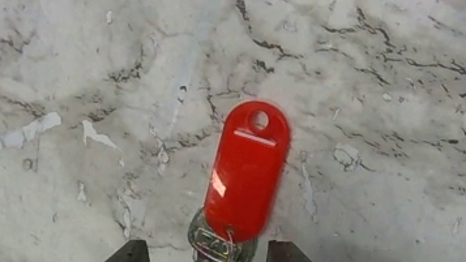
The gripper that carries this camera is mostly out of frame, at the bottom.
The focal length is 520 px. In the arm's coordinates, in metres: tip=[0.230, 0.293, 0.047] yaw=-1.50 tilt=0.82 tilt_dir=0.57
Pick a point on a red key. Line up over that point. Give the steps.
Red key: pixel (252, 149)
Where the gripper would land: (246, 228)
Gap right in the image: about 0.003 m
Gap up in the image: about 0.027 m
Image right, in the arm's axes = (cos(yaw), sin(yaw)) = (cos(-1.50), sin(-1.50)) = (0.071, -0.997)
Image up, in the arm's axes = (-sin(yaw), cos(yaw)) = (0.997, 0.071)
Move = gap right * image right + gap up * image up = 0.003 * (0.071, -0.997) + 0.027 * (0.997, 0.071) = (0.027, -0.001) m
Target = tip + move = (0.230, 0.293) + (0.027, -0.001) = (0.257, 0.292) m
Length of the move = sqrt(0.027^2 + (-0.001)^2) = 0.027 m
Lined up before moving (within 0.02 m)? 0.027 >= 0.02, so no
